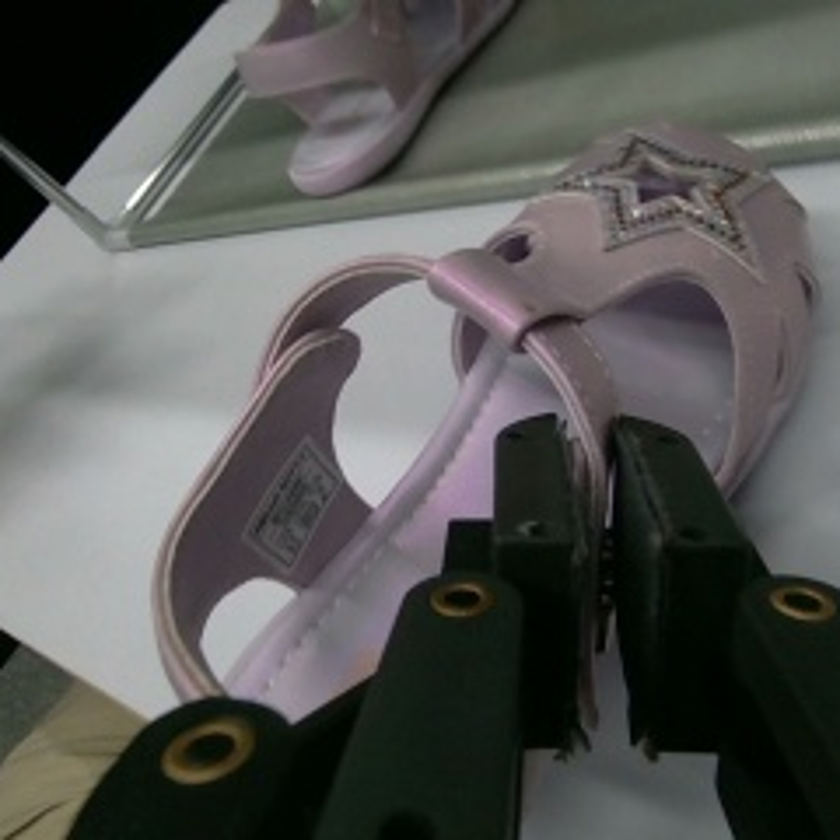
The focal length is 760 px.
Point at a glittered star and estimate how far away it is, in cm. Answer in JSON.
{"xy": [663, 190], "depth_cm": 16.1}
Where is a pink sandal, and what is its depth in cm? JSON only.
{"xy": [684, 323], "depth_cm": 18.1}
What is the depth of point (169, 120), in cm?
53.8
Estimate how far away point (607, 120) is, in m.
0.272
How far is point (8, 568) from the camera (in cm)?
31.2
